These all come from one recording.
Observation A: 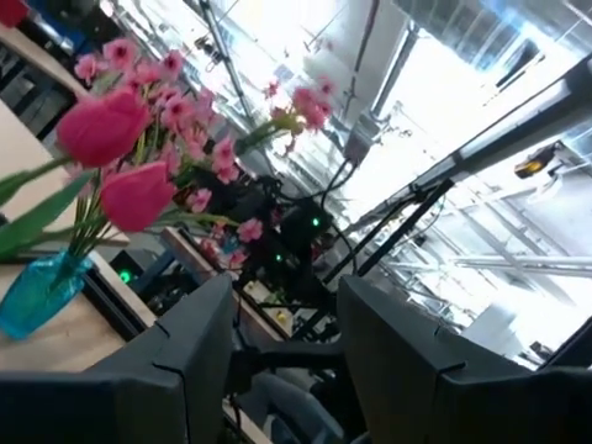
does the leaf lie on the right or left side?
Left.
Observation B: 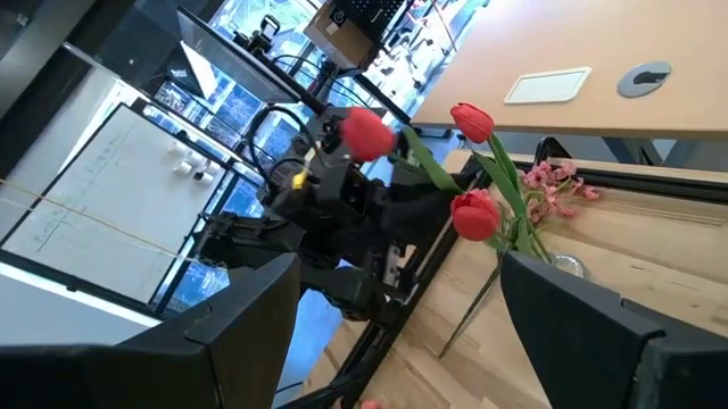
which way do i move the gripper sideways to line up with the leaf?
Right.
